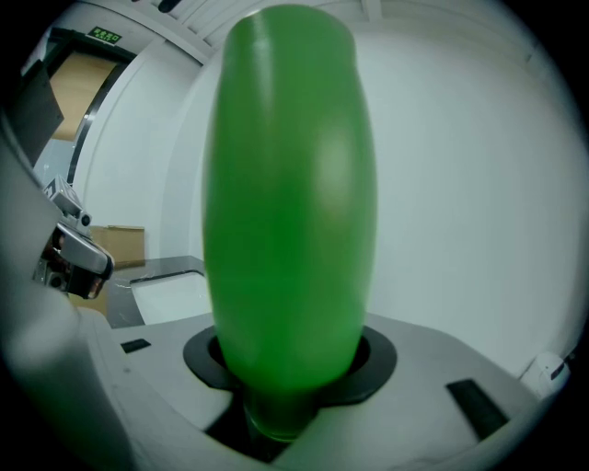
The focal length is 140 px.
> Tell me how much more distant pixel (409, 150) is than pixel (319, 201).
~0.286 meters
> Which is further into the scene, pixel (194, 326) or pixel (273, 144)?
Pixel (194, 326)
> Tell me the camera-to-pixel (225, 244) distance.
~0.039 meters
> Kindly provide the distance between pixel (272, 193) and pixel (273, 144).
~0.014 meters
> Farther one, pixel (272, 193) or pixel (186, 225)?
Pixel (186, 225)
